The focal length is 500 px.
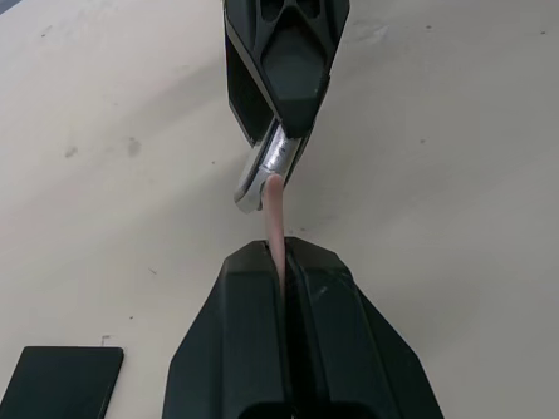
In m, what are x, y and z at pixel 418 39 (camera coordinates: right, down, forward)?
(0.076, -0.094, 0.278)

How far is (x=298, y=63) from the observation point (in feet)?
0.379

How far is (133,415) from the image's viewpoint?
8.01 inches

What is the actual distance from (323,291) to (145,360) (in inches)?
6.68

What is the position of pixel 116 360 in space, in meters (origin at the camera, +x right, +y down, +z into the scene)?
(-0.075, 0.070, 0.223)

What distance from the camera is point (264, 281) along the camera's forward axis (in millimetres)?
73

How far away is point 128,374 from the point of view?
21.7cm

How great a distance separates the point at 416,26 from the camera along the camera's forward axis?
0.941 ft

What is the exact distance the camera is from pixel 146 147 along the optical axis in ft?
1.053

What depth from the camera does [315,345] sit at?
6.7 centimetres

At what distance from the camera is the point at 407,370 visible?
67mm

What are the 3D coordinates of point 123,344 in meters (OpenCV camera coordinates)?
(-0.074, 0.064, 0.230)

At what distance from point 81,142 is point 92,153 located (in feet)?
0.085

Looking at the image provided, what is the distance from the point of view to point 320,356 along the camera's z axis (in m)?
0.066

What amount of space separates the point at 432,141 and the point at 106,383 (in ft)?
0.600

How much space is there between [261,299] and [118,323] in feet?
0.621

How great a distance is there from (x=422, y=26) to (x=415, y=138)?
9.1 cm
